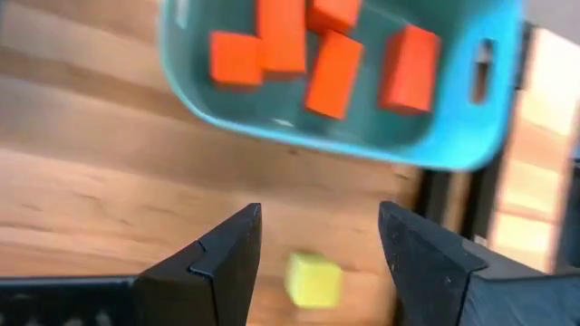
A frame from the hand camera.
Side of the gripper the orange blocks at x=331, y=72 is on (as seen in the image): right
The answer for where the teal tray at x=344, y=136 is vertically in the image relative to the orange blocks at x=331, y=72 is down.
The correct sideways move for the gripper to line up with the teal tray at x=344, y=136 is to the right.
